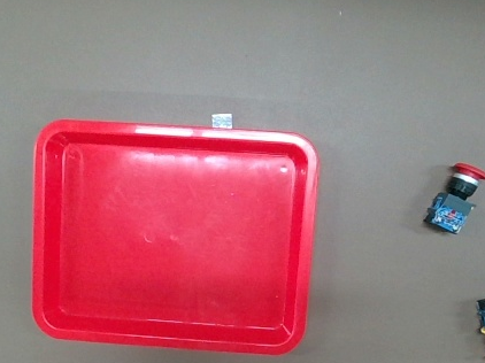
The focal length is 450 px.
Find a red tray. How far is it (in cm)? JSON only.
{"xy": [174, 231], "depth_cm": 56.6}
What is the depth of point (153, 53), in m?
0.534
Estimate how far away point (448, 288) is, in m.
0.567
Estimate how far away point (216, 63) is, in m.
0.534
